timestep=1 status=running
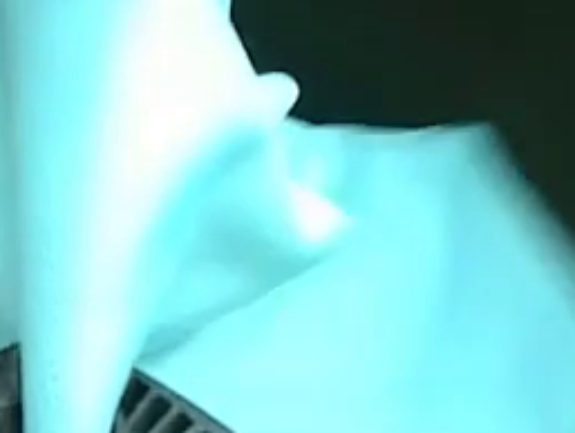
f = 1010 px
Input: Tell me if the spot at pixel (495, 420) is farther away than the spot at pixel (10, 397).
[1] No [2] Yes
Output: [2]
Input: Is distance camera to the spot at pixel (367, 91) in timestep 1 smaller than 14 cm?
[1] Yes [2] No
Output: [2]
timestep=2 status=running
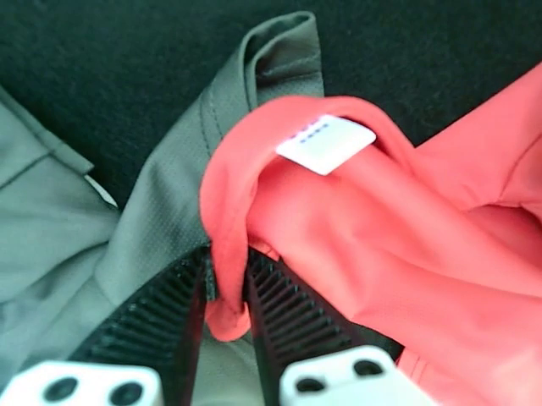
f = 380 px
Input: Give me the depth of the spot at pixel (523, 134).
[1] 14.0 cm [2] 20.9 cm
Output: [1]
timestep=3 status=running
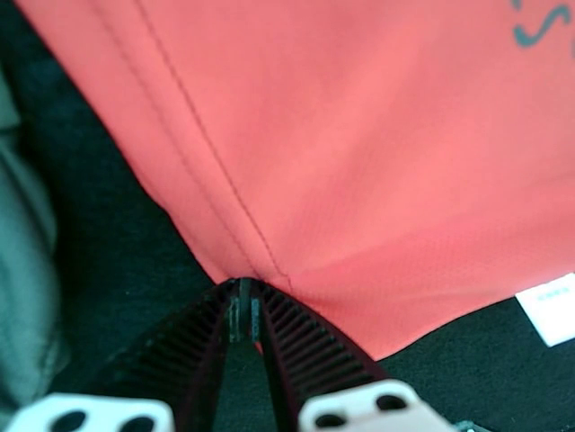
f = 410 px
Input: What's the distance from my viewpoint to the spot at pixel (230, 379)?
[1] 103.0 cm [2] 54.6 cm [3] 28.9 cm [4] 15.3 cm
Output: [4]
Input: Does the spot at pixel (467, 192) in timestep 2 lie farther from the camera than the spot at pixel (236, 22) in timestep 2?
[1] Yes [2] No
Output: [1]
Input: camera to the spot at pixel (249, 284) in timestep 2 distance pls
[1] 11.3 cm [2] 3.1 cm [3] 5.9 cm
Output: [1]
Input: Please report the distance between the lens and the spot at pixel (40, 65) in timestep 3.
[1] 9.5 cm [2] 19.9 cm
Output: [1]
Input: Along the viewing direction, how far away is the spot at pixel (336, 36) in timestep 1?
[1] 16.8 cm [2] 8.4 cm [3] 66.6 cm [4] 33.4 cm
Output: [4]
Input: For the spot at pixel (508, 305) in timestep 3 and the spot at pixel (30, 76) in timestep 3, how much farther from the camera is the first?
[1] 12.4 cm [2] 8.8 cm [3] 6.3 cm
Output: [3]
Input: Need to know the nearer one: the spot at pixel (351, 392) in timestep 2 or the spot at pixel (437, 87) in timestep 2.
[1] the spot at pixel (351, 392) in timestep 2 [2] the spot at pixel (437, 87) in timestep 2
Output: [1]
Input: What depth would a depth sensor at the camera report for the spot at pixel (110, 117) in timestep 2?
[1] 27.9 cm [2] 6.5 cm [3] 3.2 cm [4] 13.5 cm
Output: [4]
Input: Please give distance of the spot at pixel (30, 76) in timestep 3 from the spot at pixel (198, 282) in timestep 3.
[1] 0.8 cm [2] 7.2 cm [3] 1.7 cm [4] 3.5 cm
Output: [2]
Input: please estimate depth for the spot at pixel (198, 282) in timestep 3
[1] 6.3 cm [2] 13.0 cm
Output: [2]
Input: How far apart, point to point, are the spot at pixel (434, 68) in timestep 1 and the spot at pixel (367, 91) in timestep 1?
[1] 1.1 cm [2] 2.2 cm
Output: [2]
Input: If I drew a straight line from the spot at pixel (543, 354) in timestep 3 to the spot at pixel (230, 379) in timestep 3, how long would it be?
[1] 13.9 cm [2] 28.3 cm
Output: [1]
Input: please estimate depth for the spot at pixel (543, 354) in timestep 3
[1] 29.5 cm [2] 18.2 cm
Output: [2]
